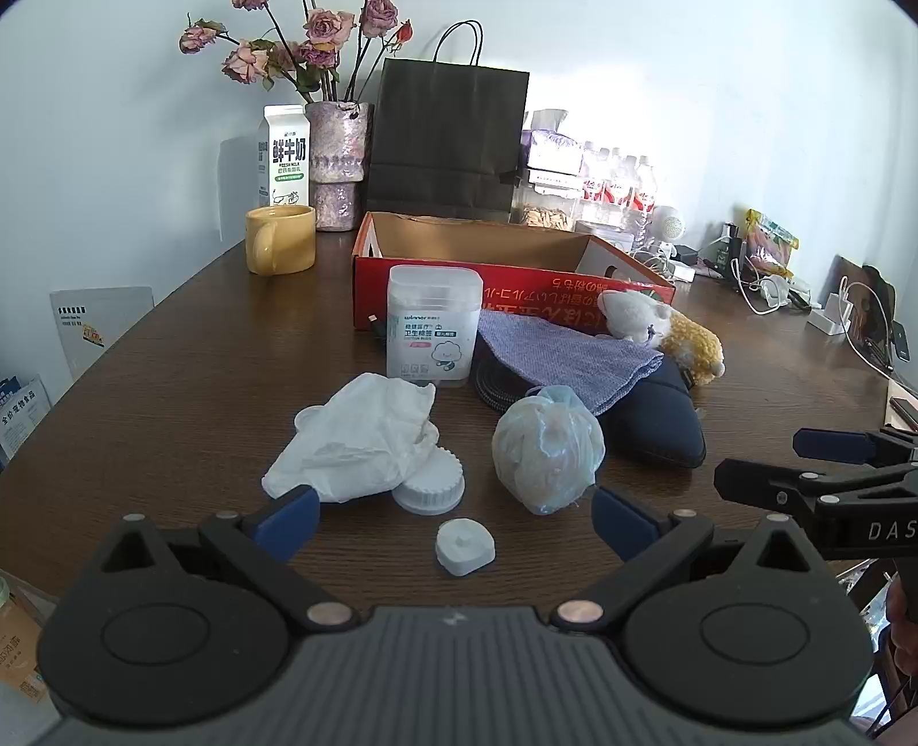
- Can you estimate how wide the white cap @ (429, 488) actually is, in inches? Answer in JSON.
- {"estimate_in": 1.5}
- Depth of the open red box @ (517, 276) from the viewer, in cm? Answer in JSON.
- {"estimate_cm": 37.4}
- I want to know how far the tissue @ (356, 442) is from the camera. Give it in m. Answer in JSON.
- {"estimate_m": 0.222}
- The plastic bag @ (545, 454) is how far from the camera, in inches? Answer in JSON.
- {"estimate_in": 8.0}
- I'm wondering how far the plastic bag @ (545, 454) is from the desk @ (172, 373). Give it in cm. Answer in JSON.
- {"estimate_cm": 29.6}
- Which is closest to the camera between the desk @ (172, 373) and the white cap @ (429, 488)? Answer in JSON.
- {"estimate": "white cap"}
